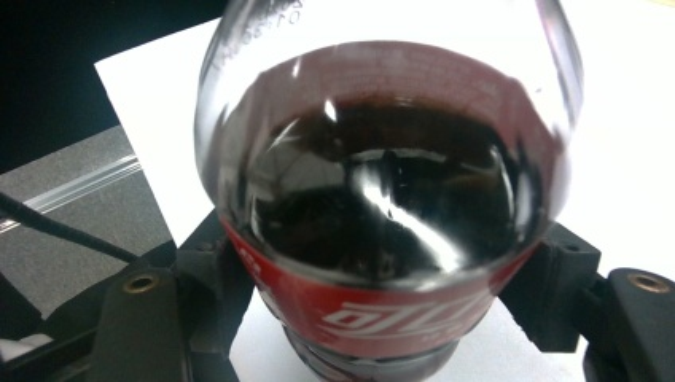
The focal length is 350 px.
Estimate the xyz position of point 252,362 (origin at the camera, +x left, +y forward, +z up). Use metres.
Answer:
(0.042, 0.171, -0.085)

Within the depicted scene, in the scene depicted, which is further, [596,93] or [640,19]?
[640,19]

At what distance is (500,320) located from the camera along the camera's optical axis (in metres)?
0.17

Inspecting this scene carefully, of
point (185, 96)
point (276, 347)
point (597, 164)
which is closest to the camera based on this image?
point (276, 347)

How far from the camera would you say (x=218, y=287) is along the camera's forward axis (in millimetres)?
71

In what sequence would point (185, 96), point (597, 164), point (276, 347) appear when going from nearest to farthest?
1. point (276, 347)
2. point (597, 164)
3. point (185, 96)

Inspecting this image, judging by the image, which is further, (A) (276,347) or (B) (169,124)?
(B) (169,124)

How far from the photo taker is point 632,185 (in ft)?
0.67

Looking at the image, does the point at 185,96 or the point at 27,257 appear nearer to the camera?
the point at 185,96

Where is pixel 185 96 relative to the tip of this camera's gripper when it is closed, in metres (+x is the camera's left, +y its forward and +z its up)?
(0.149, 0.208, 0.097)

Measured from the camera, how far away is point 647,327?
0.181 feet

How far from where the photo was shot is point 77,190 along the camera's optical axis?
113.2cm

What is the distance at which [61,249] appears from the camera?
99.7cm

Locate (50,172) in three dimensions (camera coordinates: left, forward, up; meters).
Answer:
(0.996, 1.193, 0.067)

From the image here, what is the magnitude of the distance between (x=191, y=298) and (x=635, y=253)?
21.5 cm

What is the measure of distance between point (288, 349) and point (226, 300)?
0.365 feet

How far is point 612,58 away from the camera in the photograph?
28.9 cm

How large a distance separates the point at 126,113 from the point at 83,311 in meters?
0.17

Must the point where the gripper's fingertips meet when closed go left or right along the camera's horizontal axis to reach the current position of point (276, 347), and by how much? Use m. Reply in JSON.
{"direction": "left", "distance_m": 0.039}

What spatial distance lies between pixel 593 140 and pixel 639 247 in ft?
0.27

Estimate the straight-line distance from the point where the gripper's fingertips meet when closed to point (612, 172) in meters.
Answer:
0.19

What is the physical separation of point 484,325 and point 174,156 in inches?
9.55

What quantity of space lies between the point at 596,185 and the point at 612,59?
0.15 meters

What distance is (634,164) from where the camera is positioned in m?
0.21

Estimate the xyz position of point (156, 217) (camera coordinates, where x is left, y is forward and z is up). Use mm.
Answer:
(538, 1033, -76)

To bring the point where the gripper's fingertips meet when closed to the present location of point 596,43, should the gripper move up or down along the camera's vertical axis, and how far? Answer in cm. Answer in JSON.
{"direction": "up", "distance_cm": 14.1}

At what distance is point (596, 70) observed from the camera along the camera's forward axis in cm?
28.0
